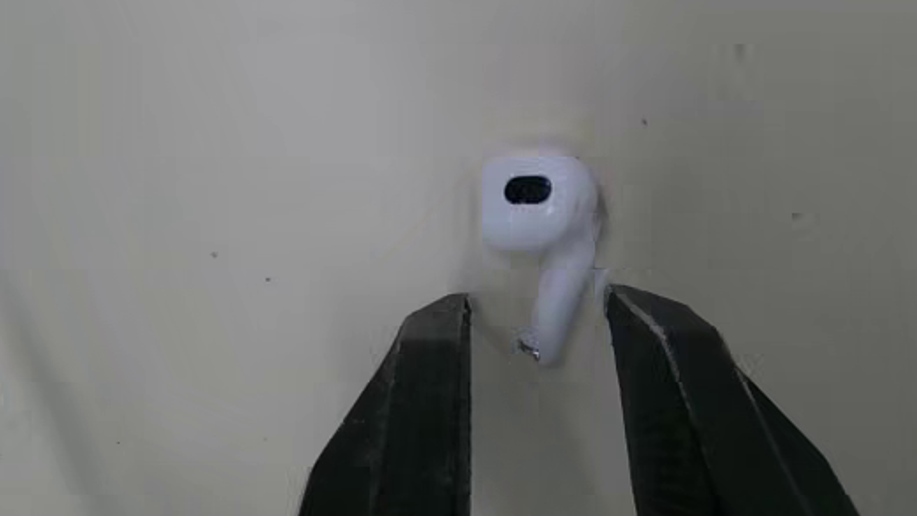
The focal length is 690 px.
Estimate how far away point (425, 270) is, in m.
0.10
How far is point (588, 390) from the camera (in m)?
0.10
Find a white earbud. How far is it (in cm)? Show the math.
Position in the image: (539, 196)
Opposite edges: (540, 154), (540, 361)
Apparent size = 361 - 154 = 207 px
True size ≈ 3.1 cm
Distance from the camera = focal length · true size / apparent size = 690 · 3.1 / 207 = 10.3 cm
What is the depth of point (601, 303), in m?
0.10
